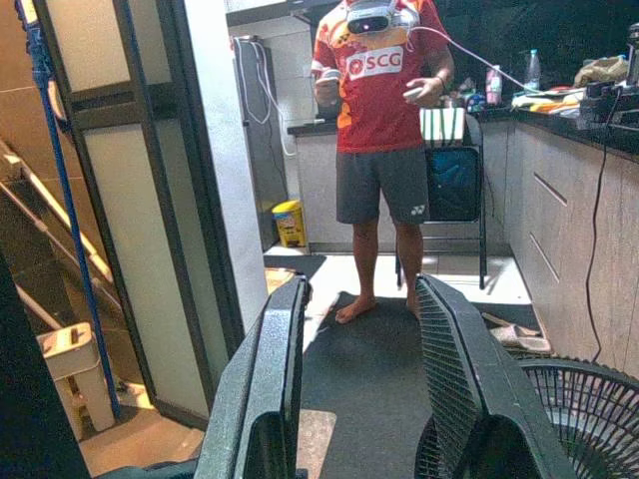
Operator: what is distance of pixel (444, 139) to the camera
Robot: 166 cm.
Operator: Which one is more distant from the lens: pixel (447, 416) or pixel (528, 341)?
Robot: Pixel (528, 341).
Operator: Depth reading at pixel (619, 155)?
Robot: 76 cm.
